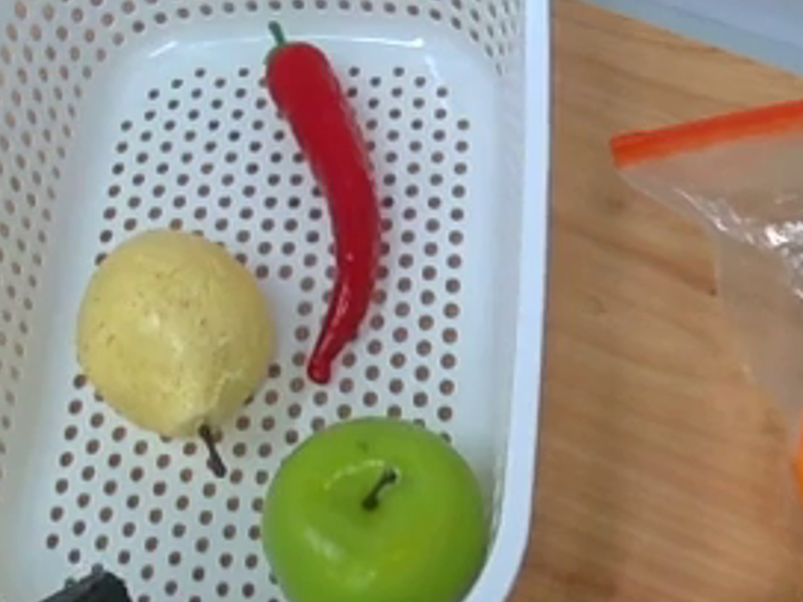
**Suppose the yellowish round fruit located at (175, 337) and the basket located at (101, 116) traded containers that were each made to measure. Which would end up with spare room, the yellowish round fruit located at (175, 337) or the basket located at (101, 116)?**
The yellowish round fruit

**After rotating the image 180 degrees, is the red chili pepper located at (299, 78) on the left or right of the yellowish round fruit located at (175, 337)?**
Left

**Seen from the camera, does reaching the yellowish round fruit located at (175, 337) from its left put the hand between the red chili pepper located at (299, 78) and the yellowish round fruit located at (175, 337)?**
No

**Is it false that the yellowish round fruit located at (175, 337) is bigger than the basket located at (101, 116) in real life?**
Yes

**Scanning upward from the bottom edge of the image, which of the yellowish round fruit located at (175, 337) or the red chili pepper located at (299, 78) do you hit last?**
The red chili pepper

